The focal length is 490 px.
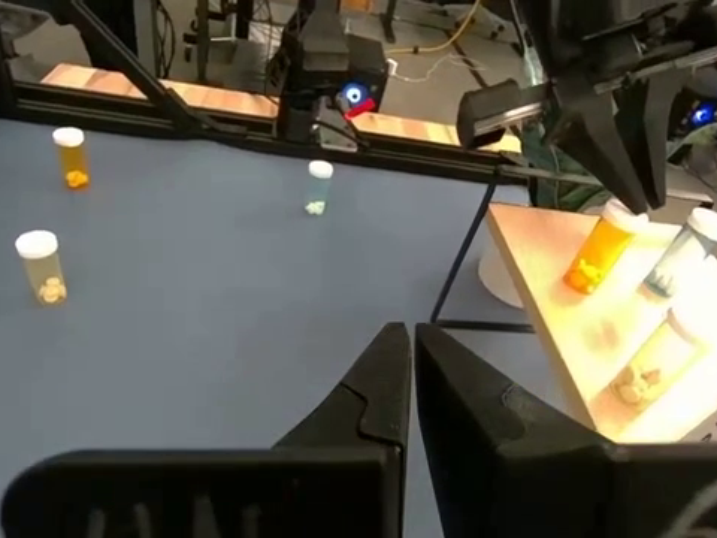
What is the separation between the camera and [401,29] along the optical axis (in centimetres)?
383.9

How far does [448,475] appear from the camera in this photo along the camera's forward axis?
78 millimetres

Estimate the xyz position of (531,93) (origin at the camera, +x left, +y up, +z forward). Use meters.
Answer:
(-0.103, 0.105, 0.285)

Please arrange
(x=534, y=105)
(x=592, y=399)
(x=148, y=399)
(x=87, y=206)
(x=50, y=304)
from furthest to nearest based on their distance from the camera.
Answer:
1. (x=87, y=206)
2. (x=50, y=304)
3. (x=148, y=399)
4. (x=534, y=105)
5. (x=592, y=399)

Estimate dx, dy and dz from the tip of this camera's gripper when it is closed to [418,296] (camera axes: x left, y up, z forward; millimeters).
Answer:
(-50, -11, 402)

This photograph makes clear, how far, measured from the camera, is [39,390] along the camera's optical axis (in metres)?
0.357

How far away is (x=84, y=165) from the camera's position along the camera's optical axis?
52.7 cm

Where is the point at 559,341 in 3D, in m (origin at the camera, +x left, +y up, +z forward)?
(-0.120, -0.043, 0.285)

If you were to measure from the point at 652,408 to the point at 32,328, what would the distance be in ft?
1.454

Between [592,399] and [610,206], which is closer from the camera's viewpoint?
[592,399]

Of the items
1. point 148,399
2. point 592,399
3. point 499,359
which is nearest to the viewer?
point 592,399

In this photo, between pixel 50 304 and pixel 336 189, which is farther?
pixel 336 189

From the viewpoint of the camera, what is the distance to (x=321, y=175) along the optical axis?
547mm

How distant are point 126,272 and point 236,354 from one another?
0.140m

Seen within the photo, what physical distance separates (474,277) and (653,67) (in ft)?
1.013

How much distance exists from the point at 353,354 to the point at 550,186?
24.0cm

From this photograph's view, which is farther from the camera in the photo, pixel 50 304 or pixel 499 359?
pixel 499 359

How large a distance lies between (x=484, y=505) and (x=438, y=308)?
1.363 feet

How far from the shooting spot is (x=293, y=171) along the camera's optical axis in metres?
0.648

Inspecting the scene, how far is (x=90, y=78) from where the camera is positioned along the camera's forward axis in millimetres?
691

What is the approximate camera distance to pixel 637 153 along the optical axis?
28.9cm

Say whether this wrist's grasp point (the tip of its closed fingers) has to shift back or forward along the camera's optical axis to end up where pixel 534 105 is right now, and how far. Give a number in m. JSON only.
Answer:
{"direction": "forward", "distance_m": 0.178}

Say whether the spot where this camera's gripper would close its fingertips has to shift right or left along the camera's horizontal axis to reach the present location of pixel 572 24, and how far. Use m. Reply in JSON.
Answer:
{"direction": "right", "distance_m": 0.107}

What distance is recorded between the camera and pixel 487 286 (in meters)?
0.539

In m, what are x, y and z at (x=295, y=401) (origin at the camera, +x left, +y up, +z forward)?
(0.051, -0.105, 0.390)

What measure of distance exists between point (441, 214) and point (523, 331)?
20.5 centimetres

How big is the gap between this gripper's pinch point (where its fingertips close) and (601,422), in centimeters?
18.7
